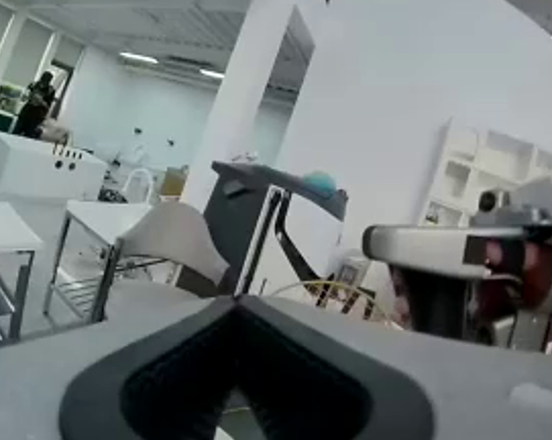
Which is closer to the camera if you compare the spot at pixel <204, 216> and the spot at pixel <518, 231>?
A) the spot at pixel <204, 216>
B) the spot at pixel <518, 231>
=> B
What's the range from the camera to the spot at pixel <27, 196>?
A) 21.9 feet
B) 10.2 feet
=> B
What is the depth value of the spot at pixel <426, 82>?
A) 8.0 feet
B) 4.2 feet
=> A
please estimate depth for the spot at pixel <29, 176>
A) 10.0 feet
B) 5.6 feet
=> A
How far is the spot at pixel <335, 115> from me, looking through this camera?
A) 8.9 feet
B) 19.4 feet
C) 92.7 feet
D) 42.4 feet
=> A
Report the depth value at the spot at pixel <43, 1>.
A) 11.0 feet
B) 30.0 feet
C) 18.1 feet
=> A
